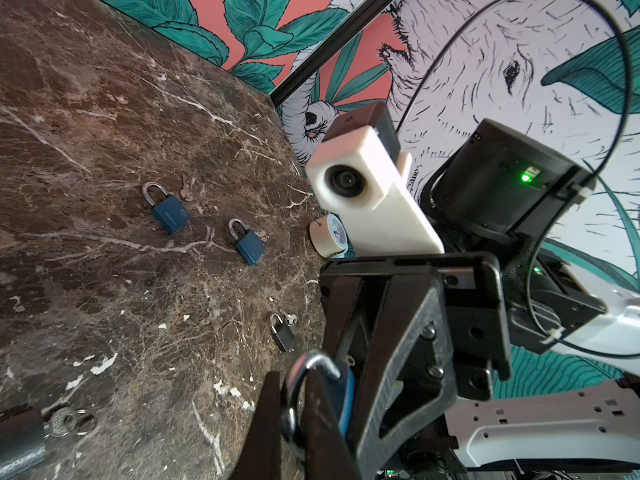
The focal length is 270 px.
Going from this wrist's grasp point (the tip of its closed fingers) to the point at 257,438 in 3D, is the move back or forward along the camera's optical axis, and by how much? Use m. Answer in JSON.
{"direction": "back", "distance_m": 0.030}

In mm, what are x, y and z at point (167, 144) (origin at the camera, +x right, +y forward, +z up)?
(-220, 361, 128)

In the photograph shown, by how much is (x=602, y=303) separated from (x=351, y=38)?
72.7 centimetres

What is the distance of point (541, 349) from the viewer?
22.6cm

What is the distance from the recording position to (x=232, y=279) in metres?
0.370

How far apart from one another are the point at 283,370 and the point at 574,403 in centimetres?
34.3

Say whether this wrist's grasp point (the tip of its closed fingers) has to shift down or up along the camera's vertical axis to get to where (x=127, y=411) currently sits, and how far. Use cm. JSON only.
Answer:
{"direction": "down", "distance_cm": 8.8}

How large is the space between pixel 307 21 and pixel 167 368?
72.7cm

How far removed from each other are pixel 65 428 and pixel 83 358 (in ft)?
0.147

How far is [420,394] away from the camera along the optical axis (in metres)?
0.140

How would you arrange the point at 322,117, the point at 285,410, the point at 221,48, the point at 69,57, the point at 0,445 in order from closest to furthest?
the point at 285,410
the point at 0,445
the point at 69,57
the point at 221,48
the point at 322,117

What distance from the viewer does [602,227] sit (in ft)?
1.845

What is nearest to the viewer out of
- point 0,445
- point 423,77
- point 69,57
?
point 0,445

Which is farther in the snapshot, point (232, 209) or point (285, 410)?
point (232, 209)

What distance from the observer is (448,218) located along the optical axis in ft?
0.661

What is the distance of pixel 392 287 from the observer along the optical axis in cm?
14.0

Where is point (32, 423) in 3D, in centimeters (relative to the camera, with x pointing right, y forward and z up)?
(-19.0, 16.2, -11.4)

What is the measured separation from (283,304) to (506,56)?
2.131 feet

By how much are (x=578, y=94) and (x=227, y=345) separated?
738 mm

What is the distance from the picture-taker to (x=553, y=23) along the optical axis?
55.3cm

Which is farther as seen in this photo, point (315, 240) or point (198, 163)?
point (315, 240)

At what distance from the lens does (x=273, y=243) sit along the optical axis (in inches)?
19.07

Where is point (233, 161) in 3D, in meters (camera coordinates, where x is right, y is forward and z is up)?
(-0.161, 0.480, 0.136)

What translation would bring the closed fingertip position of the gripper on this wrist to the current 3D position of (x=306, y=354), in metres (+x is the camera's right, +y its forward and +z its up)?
(0.006, 0.003, 0.010)

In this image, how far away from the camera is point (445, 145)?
652 millimetres

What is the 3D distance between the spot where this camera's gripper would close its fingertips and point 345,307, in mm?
57

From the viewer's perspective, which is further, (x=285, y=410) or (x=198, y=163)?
(x=198, y=163)
